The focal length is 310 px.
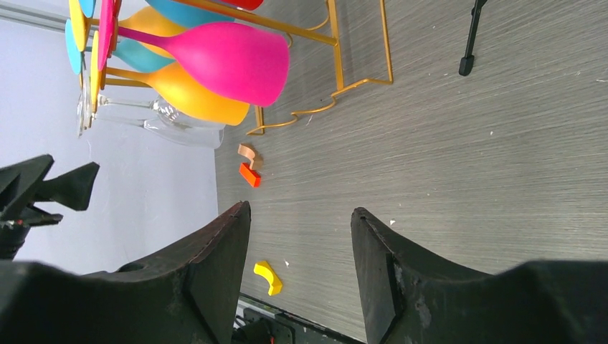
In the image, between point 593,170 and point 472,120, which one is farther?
point 472,120

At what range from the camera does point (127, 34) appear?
26.8 cm

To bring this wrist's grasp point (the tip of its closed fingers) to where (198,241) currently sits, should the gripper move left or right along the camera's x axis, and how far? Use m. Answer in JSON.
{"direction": "left", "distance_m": 0.029}

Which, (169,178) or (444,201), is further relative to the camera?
(169,178)

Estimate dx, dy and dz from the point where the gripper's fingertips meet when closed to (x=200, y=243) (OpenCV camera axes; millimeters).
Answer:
(-28, 4, -58)

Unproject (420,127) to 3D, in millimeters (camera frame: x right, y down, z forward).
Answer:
(150, -59, 404)

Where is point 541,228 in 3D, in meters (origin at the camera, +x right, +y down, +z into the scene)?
(0.235, 0.055, 0.306)

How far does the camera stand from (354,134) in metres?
0.490

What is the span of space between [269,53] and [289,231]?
39.3 cm

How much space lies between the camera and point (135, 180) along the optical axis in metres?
0.837

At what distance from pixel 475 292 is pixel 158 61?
0.560 m

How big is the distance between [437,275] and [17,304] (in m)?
0.065

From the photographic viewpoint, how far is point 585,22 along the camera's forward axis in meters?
0.278

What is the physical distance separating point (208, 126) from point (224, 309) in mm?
409

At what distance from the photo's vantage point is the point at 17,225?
1.275 feet

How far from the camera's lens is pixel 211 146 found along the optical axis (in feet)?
3.052

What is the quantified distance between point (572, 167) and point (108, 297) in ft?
1.210

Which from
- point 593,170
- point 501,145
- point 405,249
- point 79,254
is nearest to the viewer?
point 405,249

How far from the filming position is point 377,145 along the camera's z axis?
45.6 centimetres

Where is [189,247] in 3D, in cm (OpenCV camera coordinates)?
(-3.3, 2.1, 8.8)

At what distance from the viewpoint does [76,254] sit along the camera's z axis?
2.418 feet

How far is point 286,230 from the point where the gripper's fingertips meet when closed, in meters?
0.499

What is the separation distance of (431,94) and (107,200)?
0.797m

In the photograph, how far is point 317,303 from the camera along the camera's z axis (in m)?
0.566

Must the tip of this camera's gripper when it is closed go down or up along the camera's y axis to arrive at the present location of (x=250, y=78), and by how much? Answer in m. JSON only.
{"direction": "up", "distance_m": 0.114}

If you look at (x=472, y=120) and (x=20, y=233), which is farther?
(x=20, y=233)

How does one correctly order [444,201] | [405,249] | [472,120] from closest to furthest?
[405,249] → [472,120] → [444,201]
